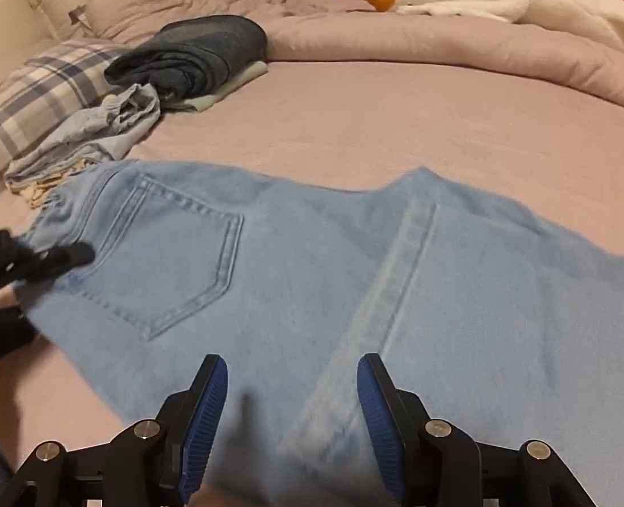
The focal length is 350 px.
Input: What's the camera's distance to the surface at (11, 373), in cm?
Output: 18.0
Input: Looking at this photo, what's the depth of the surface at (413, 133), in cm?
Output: 31.9
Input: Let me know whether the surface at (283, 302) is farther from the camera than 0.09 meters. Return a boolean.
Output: true
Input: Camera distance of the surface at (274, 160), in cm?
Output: 31.5
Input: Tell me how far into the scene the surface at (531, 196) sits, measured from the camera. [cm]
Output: 23.3
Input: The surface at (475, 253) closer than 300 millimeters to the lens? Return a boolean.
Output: true
